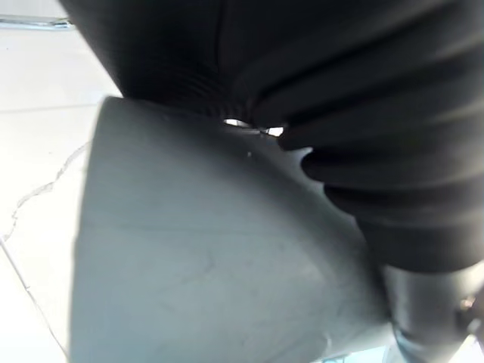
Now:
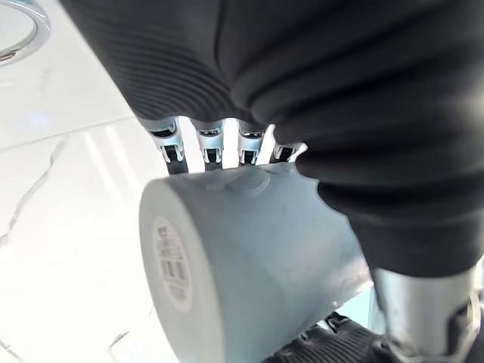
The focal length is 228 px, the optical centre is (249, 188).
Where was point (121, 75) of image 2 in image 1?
on the gripper
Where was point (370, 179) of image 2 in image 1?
on the gripper
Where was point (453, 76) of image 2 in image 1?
on the gripper
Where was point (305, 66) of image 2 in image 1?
on the gripper
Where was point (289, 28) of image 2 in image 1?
on the gripper
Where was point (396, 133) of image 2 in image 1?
on the gripper
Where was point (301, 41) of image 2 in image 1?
on the gripper
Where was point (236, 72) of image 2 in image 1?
on the gripper
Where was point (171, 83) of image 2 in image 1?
on the gripper
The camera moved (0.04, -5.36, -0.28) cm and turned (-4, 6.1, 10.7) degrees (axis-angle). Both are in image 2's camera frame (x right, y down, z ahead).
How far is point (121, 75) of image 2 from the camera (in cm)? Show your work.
In image 1: it moves with the camera, so can't triangulate
Estimated depth: about 7.9 cm
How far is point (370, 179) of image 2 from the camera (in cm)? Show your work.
In image 1: it moves with the camera, so can't triangulate
Estimated depth: about 5.6 cm
